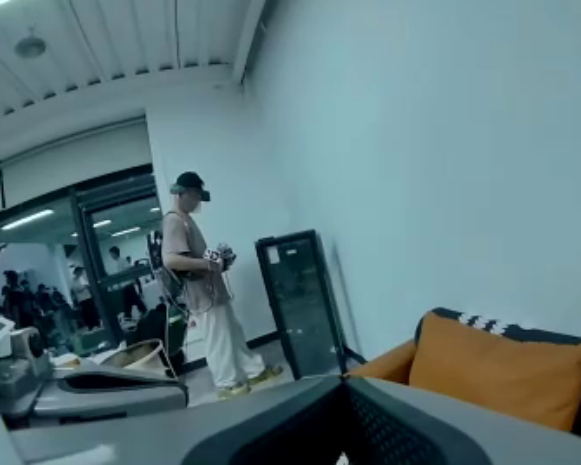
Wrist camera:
In this image, the depth of the spot at pixel (387, 259) is roughly 1158 millimetres.
The spot at pixel (113, 177) is at a depth of 2658 millimetres.
A string stretched from the spot at pixel (299, 151) to the spot at pixel (401, 255) would measure 1169 millimetres.
The spot at pixel (372, 372) sits 812 millimetres from the camera.
